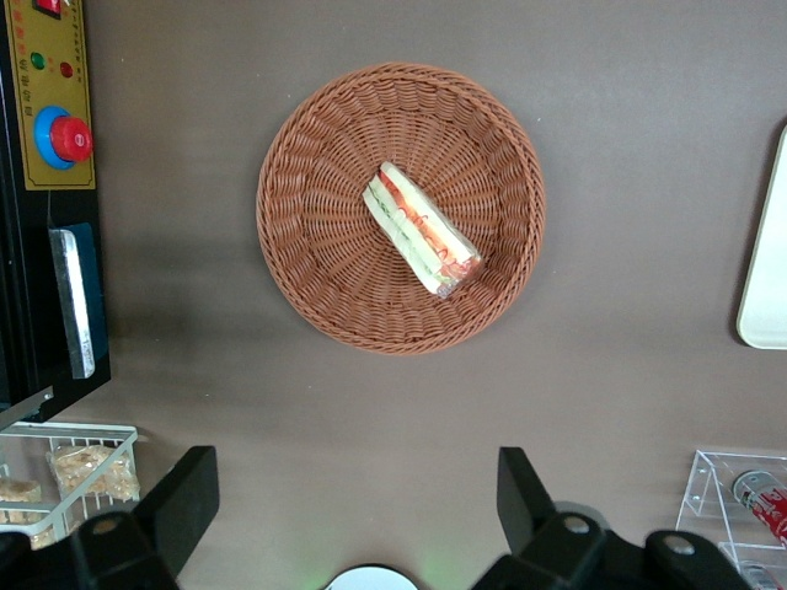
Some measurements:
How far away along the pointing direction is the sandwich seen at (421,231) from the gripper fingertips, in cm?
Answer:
29.7 cm
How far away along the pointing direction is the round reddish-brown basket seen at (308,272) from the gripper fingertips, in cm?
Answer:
38.0 cm
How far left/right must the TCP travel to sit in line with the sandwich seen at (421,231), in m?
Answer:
0.036 m right
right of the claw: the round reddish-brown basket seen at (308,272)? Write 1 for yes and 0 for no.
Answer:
0
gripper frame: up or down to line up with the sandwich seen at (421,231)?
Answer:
up
